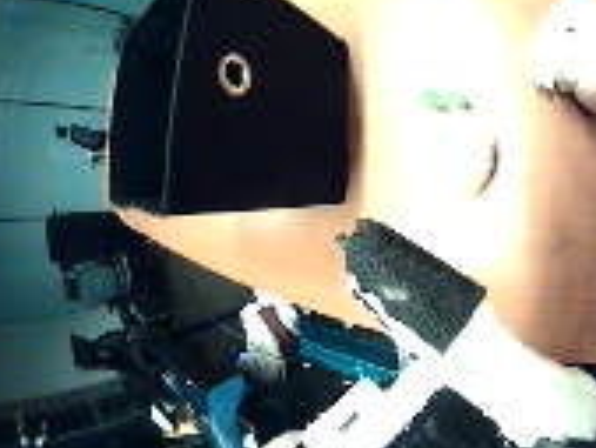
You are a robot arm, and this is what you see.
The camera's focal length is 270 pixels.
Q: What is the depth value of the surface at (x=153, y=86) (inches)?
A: Approx. 16.0in.
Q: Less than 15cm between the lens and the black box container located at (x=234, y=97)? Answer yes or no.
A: No.
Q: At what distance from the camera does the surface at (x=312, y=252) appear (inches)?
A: Approx. 18.8in.
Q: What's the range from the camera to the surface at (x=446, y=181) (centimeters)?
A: Approx. 24.3cm.
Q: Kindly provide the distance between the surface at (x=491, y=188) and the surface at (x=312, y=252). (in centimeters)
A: Approx. 30.7cm.
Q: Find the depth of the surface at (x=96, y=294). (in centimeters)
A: Approx. 295.6cm.
